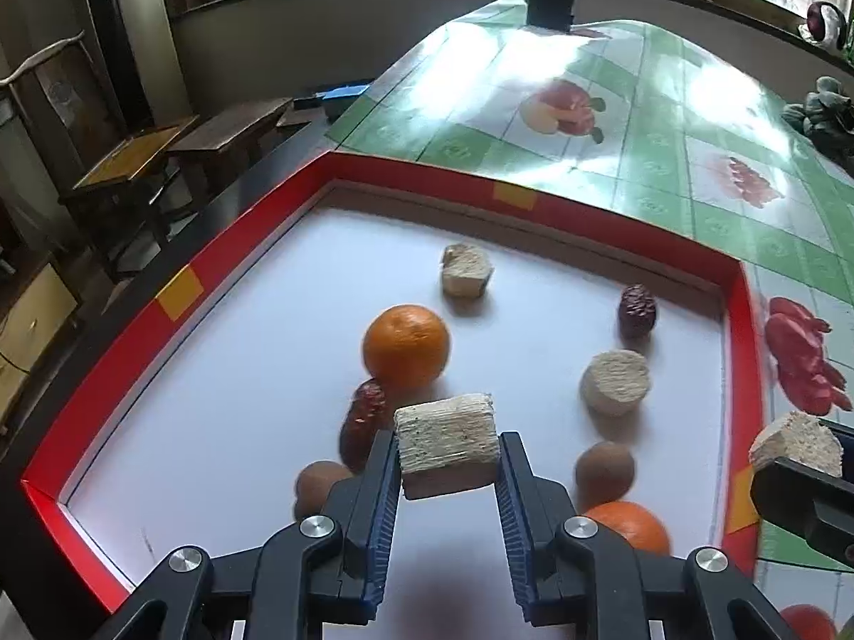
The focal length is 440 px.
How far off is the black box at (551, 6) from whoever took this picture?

Roughly 41.2 cm

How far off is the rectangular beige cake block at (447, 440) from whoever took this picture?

Roughly 11.1 cm

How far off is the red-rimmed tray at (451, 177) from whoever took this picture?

Roughly 24.5 cm

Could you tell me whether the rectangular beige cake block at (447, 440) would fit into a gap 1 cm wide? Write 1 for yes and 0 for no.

0

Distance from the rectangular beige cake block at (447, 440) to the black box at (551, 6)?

Roughly 54.8 cm

